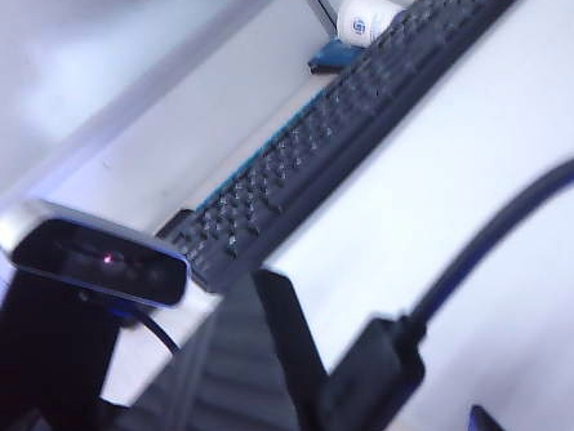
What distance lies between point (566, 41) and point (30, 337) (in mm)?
405

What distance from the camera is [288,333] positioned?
0.453 feet

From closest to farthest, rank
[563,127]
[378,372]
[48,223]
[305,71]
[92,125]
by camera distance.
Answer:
[378,372] → [48,223] → [563,127] → [92,125] → [305,71]

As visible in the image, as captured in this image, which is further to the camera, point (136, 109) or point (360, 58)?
point (136, 109)

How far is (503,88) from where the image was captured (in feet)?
1.421

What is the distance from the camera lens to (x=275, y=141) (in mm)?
564

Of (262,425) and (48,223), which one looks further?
(48,223)

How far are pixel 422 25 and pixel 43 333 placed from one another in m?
0.463

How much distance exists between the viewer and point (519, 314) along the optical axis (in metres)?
0.279

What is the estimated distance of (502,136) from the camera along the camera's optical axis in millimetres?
390

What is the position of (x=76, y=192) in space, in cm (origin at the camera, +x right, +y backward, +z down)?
(-26.3, -75.2, -2.9)

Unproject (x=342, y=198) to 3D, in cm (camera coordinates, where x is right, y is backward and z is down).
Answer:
(4.3, -45.6, -1.4)

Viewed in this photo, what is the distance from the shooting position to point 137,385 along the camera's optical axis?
439 mm

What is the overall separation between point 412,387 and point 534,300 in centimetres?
19.7

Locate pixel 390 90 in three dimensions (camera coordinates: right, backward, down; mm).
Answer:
(88, -494, -107)

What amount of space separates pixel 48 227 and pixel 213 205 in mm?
316

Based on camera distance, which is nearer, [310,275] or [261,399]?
[261,399]

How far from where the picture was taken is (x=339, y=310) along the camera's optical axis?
0.361m

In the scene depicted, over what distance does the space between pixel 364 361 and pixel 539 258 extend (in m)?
0.212

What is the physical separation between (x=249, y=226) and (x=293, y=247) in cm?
4.2

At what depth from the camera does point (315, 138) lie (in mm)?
515

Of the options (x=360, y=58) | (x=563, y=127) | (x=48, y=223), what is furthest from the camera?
(x=360, y=58)

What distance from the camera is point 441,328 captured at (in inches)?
11.91
